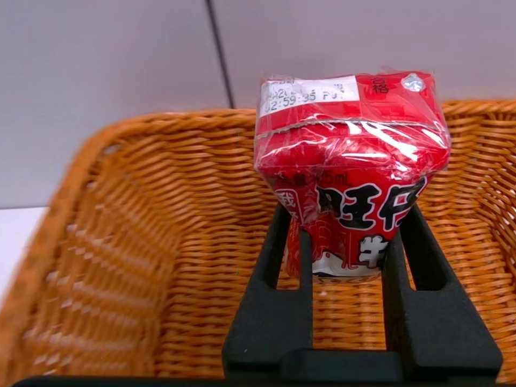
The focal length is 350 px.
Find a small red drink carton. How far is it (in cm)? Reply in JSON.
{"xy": [348, 177], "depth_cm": 7.7}
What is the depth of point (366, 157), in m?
0.075
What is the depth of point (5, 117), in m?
0.215
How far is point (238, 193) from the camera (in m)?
0.249
